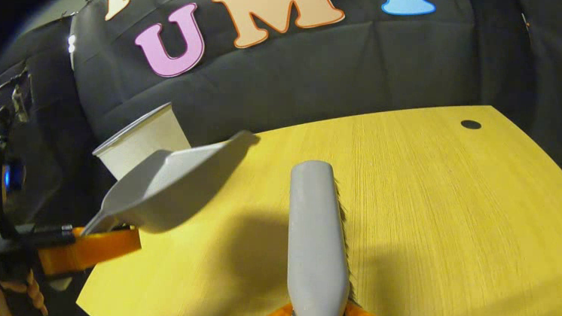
From the camera, how far is point x=439, y=226?
A: 266 millimeters
B: 443 millimeters
Answer:
A
From the camera, how far is point x=227, y=106?
A: 385 millimeters
B: 800 millimeters
Answer:
B
From the camera, how far is point x=402, y=93?
A: 641 millimeters
B: 400 millimeters
C: 1029 millimeters
D: 249 millimeters
Answer:
A
From the camera, how far is point x=417, y=80?
A: 601 millimeters
B: 290 millimeters
Answer:
A
From the camera, how far is point x=402, y=150?
A: 929 millimeters
B: 232 millimeters
C: 465 millimeters
Answer:
C
From the camera, how far is point x=193, y=86?
A: 781 millimeters
B: 359 millimeters
C: 165 millimeters
Answer:
A
Estimate how far point x=282, y=291 lies from point x=439, y=226 in the physical scene.
A: 84 millimeters
B: 119 millimeters
C: 169 millimeters
D: 239 millimeters
Answer:
D
Estimate the distance that separates point x=193, y=86 and point x=417, y=80.
A: 724 millimeters
B: 421 millimeters
Answer:
A
